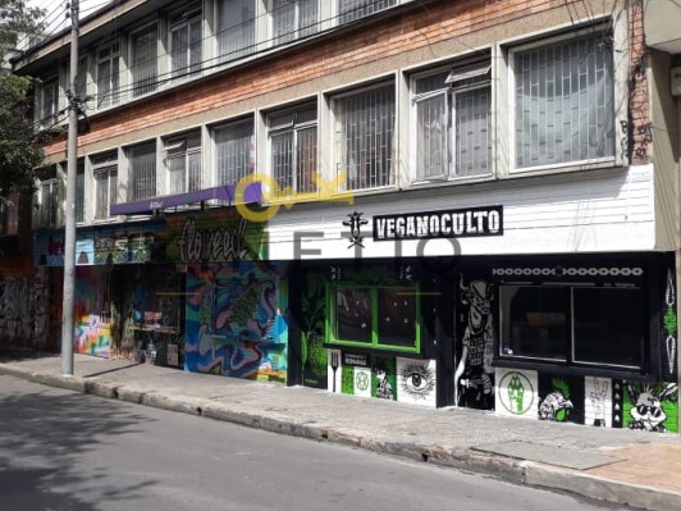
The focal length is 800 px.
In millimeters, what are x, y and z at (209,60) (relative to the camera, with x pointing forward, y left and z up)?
(17074, 2843, 4218)

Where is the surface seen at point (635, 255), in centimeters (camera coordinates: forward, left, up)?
(1040, -373, 0)

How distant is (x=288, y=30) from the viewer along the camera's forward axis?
15.4m

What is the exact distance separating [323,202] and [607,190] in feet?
17.1

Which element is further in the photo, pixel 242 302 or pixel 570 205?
pixel 242 302

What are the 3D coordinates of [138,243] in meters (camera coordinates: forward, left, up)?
(18.55, 4.75, 0.27)

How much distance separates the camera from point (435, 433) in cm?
1039

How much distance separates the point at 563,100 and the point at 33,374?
12.6m

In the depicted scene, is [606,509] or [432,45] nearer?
[606,509]

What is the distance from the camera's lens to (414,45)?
12738 mm

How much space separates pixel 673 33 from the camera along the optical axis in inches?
376

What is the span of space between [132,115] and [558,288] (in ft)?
40.2

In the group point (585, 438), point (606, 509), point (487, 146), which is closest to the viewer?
point (606, 509)

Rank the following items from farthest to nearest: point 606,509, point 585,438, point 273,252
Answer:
1. point 273,252
2. point 585,438
3. point 606,509

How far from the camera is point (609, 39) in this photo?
1039 cm

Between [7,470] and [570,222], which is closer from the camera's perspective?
[7,470]

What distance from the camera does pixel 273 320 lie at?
15557mm

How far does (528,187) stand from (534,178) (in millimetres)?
175

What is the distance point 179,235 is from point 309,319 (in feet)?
13.7

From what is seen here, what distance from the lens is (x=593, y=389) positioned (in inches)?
426

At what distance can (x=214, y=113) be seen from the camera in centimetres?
1680

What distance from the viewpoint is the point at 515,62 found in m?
11.5

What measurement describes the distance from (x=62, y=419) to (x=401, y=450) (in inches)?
210
